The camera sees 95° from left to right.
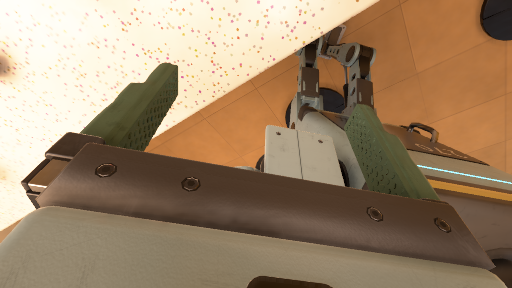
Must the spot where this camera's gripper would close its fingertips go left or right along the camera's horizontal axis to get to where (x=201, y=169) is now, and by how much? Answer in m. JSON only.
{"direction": "left", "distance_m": 0.022}

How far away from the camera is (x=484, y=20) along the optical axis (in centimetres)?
123.5

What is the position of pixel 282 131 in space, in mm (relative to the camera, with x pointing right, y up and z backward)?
(39, 18, -344)

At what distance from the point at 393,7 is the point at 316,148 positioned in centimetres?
132.6

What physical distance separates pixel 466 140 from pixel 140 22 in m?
2.248

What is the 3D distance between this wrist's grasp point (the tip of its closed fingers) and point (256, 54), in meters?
0.411

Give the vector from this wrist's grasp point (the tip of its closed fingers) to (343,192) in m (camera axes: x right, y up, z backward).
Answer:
(0.018, -0.043, 0.081)

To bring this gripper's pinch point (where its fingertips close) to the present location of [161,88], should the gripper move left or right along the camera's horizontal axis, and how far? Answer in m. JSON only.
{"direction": "left", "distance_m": 0.054}

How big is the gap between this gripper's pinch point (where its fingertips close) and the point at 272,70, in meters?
1.409

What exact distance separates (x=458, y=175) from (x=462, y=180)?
21 mm

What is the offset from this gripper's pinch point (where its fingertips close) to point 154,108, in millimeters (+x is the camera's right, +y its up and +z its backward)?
(-55, -12, 38)

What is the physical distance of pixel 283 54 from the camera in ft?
1.714

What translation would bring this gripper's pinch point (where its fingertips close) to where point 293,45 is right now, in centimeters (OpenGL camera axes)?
(7.3, 18.3, -35.9)

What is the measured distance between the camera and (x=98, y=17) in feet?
1.600

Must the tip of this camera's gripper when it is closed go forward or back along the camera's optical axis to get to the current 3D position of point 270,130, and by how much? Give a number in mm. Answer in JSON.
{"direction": "forward", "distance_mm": 191}

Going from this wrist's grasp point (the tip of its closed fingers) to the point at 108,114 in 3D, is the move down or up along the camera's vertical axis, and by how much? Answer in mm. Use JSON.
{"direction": "down", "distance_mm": 17}

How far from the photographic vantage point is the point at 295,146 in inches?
12.87

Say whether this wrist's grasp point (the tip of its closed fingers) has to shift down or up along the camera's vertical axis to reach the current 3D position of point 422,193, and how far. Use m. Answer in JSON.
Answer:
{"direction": "down", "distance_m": 0.048}

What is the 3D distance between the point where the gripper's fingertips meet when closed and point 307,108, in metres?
0.498

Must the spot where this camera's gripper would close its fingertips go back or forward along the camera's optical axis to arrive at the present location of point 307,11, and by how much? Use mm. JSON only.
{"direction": "forward", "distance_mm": 317}
